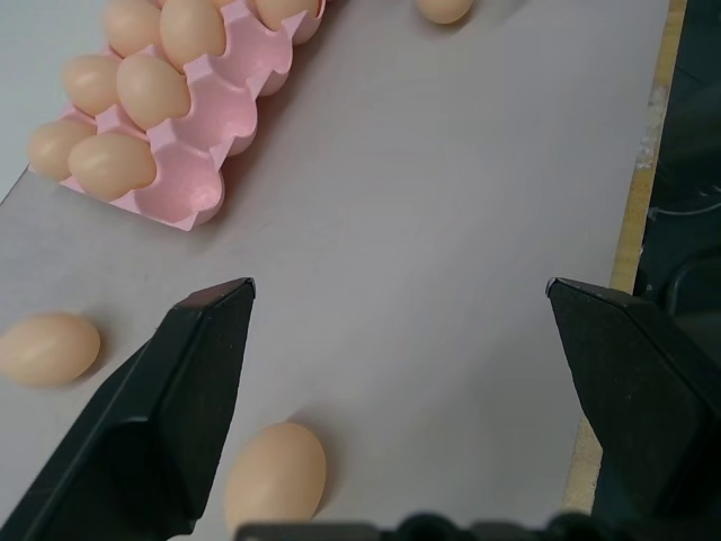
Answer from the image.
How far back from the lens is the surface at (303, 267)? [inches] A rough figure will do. 9 in.
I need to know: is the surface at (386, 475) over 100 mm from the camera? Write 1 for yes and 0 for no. 1
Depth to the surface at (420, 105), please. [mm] 252 mm.
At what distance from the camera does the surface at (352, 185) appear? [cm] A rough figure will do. 24 cm.
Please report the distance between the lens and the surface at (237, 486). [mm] 167 mm.
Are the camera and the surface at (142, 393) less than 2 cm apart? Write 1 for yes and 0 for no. 0
